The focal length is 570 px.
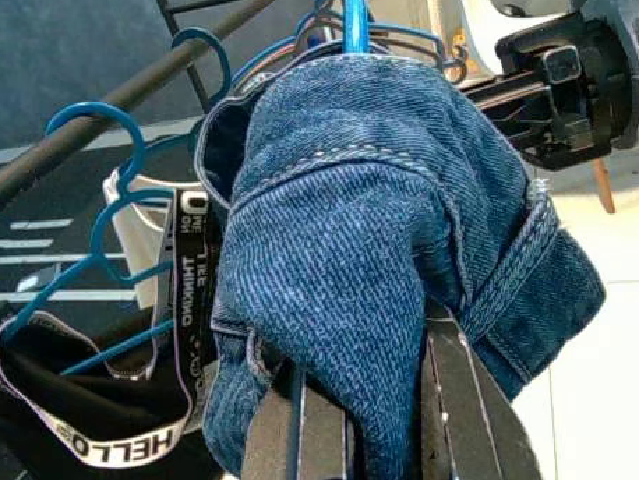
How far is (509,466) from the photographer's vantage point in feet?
0.214

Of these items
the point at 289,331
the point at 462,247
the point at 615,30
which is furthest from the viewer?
the point at 615,30

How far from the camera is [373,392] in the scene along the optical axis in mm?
73

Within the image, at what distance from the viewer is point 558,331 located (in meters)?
0.141

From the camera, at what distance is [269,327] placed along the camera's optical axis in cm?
7.8

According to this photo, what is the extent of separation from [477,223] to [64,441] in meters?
0.403

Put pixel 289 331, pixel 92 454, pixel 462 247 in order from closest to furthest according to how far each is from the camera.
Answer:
pixel 289 331 → pixel 462 247 → pixel 92 454

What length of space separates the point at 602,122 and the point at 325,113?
169mm

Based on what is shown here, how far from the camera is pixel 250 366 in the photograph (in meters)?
0.098

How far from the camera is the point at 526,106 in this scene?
0.732ft

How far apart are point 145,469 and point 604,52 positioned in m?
0.398

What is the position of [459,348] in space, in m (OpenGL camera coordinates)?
(0.020, -0.016, -0.082)

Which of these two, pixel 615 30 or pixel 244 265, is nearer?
pixel 244 265

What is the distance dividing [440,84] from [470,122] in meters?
0.010

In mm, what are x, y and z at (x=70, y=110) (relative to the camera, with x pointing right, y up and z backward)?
(-147, 76, -340)

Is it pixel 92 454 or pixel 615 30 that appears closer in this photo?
pixel 615 30

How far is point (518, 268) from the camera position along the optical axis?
12.4cm

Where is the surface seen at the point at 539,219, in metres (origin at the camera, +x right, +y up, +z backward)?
(0.049, 0.005, -0.126)

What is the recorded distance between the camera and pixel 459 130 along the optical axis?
0.381 ft

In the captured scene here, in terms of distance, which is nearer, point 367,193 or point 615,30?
point 367,193

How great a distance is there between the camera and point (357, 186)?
89 mm
